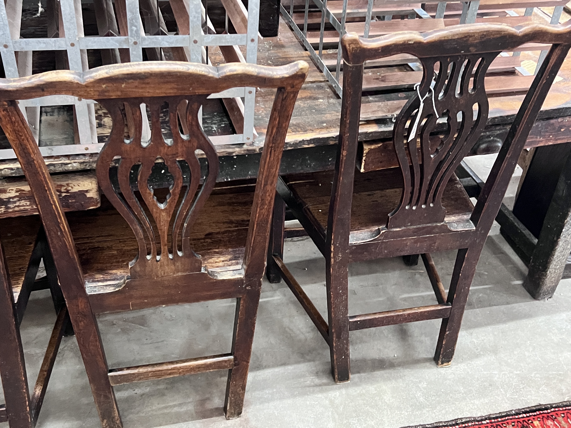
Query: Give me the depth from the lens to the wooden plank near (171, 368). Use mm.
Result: Depth: 2186 mm.
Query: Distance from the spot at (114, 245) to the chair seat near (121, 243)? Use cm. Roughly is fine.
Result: About 2 cm apart.
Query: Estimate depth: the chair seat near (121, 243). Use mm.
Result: The chair seat near (121, 243) sits about 2116 mm away.
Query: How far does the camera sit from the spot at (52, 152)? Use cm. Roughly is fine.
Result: I'd say 190 cm.
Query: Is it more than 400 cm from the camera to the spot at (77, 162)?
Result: Nope.
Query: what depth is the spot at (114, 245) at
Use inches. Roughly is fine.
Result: I'd say 83 in.
